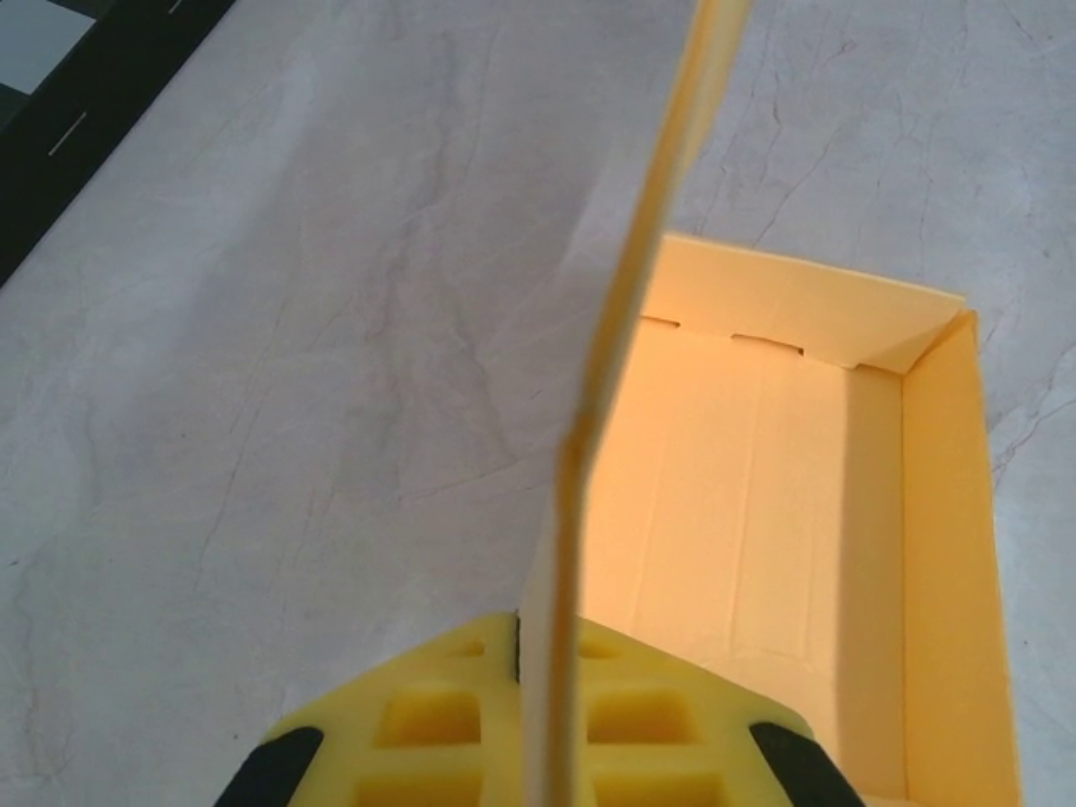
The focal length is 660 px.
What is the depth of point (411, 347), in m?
0.246
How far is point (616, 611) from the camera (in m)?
0.207
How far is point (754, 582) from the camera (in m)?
0.210
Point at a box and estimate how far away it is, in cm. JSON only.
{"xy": [791, 525], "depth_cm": 21.7}
